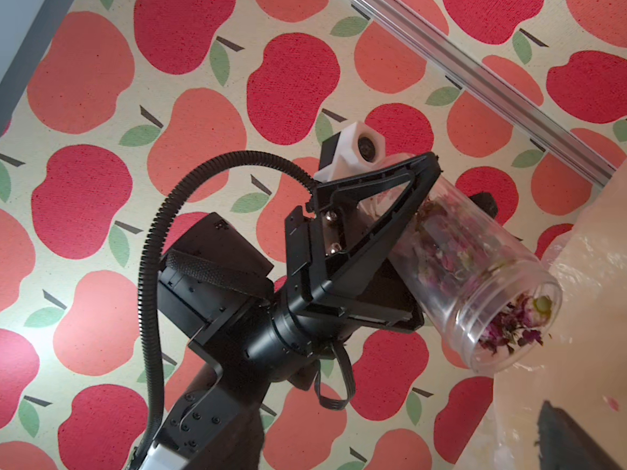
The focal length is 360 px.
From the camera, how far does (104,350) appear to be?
769 millimetres

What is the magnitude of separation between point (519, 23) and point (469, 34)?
0.352 feet

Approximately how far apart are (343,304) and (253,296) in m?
0.085

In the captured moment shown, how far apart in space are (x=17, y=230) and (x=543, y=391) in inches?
33.20

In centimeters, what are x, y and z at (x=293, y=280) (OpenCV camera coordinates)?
(-0.8, 2.0, 18.5)

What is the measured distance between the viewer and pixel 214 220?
0.247 m

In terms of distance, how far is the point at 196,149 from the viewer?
0.695m

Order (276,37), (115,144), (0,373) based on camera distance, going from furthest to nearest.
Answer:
(0,373)
(115,144)
(276,37)

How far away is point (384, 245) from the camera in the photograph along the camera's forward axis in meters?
0.163

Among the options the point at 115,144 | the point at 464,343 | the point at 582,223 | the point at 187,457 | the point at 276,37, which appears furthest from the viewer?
the point at 115,144

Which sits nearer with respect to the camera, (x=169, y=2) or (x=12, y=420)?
(x=169, y=2)

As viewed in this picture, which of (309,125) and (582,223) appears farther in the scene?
(309,125)

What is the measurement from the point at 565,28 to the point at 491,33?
12.8cm

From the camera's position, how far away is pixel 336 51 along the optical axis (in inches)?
25.39

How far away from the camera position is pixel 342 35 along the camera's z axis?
2.100 feet

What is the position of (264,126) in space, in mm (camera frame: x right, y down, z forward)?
(-79, -181, 677)

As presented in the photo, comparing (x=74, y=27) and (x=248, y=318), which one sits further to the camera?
(x=74, y=27)

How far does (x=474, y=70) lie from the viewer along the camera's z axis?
59.7 centimetres

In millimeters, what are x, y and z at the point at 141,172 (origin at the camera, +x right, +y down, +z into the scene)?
(-285, -103, 711)

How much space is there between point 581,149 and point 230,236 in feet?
2.148

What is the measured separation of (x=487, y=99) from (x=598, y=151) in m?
0.221

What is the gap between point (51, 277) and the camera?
0.760m

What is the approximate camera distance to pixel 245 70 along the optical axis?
0.668 meters
